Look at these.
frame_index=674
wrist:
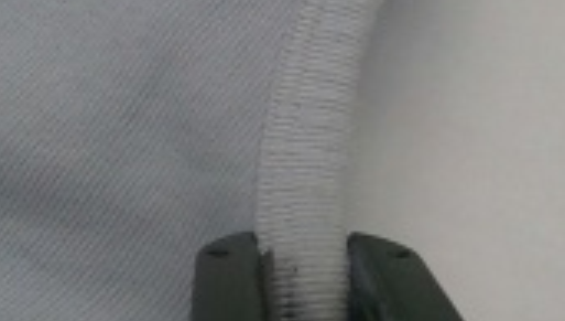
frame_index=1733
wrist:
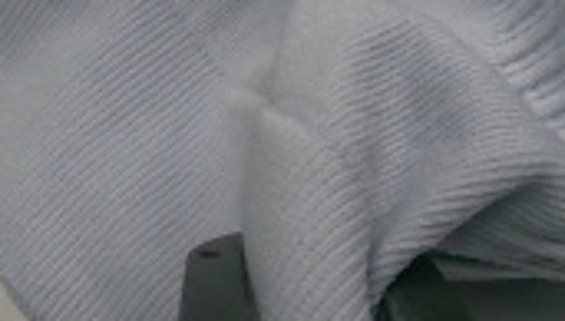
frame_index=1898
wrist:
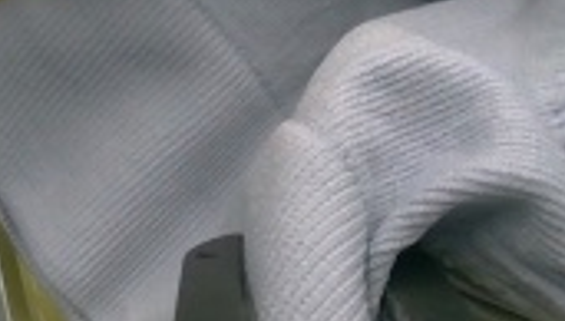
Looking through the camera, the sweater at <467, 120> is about 9.5 cm away.
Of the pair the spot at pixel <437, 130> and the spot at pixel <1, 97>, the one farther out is the spot at pixel <1, 97>.
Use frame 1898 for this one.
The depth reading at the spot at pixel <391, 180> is 9.4 cm.
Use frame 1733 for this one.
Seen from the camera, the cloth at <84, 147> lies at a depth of 12.0 cm.
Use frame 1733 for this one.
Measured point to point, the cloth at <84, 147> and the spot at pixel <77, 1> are 3.0 cm apart.
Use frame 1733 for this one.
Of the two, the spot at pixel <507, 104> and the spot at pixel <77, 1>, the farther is the spot at pixel <77, 1>.
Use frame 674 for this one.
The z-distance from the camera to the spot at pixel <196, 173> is 15.4 cm.
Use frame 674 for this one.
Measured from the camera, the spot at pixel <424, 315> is 8.3 cm away.
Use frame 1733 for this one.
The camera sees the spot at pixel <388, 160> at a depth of 9.6 cm.
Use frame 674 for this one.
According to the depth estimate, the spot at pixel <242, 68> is 17.1 cm from the camera.
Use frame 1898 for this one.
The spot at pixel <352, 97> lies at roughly 9.5 cm from the camera.
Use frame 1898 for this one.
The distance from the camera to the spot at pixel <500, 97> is 9.6 cm.
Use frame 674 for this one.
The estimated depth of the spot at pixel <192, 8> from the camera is 18.0 cm.
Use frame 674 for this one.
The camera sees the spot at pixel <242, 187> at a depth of 15.3 cm.
